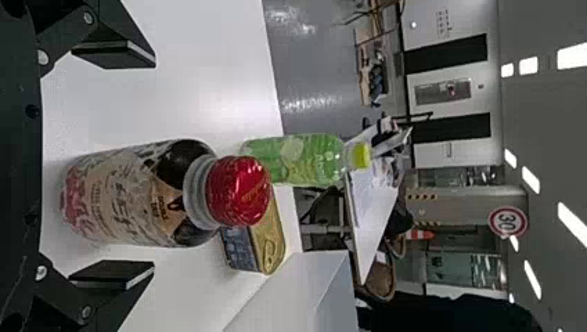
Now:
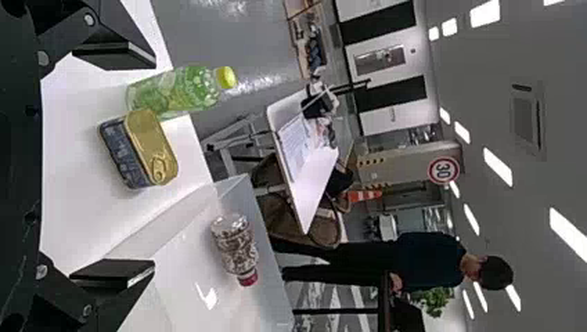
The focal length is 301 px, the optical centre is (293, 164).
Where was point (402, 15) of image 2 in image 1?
[472, 49]
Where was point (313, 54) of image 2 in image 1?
[376, 81]
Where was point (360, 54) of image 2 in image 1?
[422, 84]
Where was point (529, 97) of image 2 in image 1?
out of view
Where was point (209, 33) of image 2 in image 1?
[280, 56]
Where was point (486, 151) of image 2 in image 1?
[561, 207]
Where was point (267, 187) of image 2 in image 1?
[327, 226]
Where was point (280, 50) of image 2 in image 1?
[343, 75]
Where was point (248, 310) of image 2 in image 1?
out of view
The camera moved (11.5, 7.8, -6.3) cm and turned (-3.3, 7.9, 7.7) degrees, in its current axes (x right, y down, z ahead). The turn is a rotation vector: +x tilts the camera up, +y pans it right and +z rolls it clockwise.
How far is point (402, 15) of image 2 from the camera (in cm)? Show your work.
Match in image 1: (472, 49)
Lens distortion: small
With the camera's turn undone = (472, 49) rotated by (3.3, -7.9, -7.7) degrees = (407, 17)
Shift in x = 407 - 402 = 5 px, too small to triangulate
Estimated depth ≈ 690.1 cm
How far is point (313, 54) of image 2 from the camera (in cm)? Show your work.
Match in image 1: (376, 81)
Lens distortion: small
With the camera's turn undone = (376, 81) rotated by (3.3, -7.9, -7.7) degrees = (321, 57)
Shift in x = 321 - 313 = 8 px, too small to triangulate
Estimated depth ≈ 495.5 cm
